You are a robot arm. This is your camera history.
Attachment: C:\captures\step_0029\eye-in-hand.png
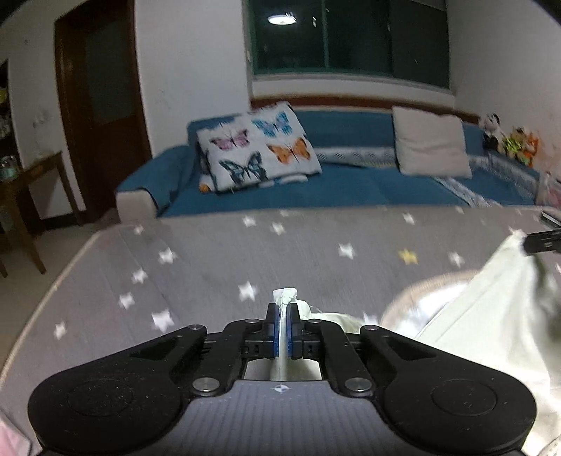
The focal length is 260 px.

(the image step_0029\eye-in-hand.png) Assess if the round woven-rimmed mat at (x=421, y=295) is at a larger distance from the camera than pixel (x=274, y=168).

No.

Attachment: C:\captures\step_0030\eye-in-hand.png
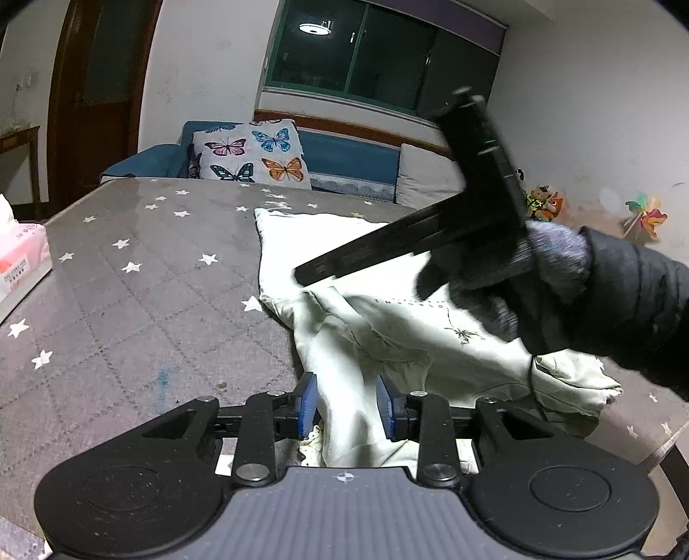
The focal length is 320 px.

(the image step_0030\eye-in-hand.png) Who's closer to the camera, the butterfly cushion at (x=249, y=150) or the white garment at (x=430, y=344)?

Closer: the white garment

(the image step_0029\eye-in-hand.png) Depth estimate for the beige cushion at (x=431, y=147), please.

Close to 4.8 ft.

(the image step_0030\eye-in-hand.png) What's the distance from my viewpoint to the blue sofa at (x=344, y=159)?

It's roughly 6.3 ft from the lens.

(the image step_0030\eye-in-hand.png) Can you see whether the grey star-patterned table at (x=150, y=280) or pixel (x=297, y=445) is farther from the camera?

the grey star-patterned table at (x=150, y=280)

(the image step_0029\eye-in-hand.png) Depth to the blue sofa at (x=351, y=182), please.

I'd say 4.6 ft.

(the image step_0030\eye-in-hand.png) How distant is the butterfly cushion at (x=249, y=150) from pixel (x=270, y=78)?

Estimated: 4.2 ft.

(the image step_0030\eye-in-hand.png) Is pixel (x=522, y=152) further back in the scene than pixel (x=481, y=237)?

Yes.

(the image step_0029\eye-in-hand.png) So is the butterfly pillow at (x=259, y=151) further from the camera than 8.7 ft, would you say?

No.

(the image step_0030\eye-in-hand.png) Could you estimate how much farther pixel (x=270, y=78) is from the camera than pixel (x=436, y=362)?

6.3 ft farther.

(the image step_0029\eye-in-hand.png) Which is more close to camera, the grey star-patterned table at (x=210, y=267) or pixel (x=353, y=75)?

Should be the grey star-patterned table at (x=210, y=267).

